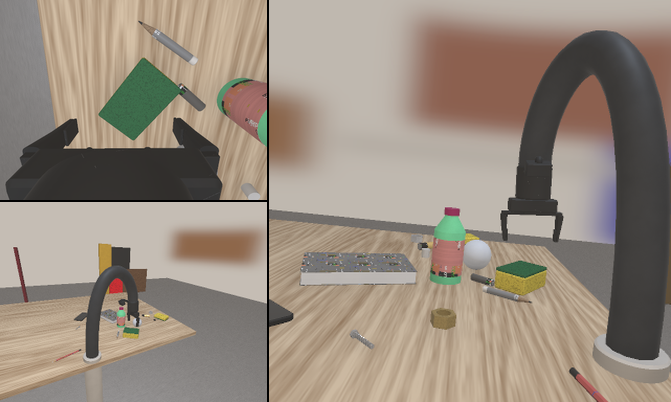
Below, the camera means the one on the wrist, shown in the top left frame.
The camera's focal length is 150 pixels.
Relative to the camera, is pixel x=209, y=88 farther off than the sponge near x=139, y=100? Reply YES or NO. YES.
Say how far the sponge near x=139, y=100 is from the battery near x=191, y=98. No need to be exact. 79 mm.
Pixel x=19, y=125 is how far from the camera? No need to be exact. 1019 mm.
